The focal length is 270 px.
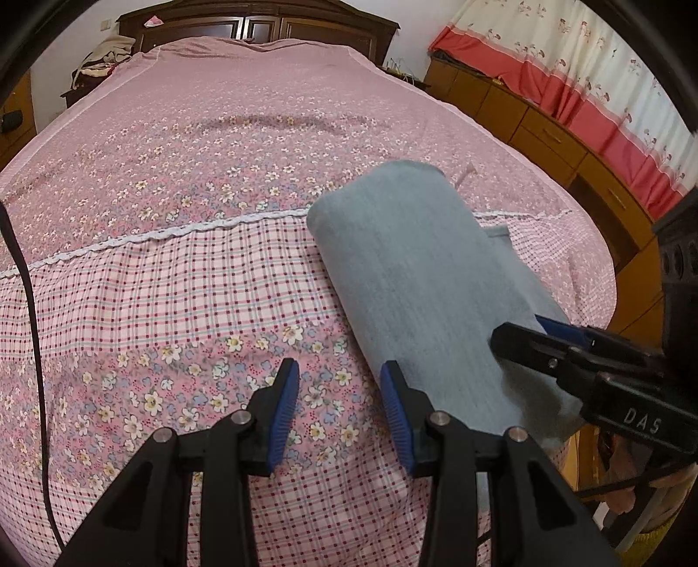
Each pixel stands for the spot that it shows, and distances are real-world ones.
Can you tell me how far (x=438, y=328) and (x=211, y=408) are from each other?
11.5 cm

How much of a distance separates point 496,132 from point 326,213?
2025 mm

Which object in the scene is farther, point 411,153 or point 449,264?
point 411,153

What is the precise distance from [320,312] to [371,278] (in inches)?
1.46

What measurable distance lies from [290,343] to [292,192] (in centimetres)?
12.3

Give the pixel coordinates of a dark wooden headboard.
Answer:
(261, 21)

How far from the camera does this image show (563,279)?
0.852 ft

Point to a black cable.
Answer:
[30,305]

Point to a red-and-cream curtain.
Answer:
(589,79)

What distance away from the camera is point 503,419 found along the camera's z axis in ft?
0.341

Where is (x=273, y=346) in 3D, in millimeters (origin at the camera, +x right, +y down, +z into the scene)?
(-33, 25, 134)

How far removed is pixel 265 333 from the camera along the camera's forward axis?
13.6 cm

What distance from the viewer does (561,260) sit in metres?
0.282

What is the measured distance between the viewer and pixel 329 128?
0.282 metres

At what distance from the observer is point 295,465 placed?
0.356 feet

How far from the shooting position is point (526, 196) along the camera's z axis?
377mm

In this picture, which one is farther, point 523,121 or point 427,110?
point 523,121

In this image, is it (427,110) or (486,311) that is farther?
(427,110)

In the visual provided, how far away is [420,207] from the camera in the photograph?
5.83 inches

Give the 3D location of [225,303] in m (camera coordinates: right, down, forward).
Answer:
(-0.061, 0.004, 0.137)
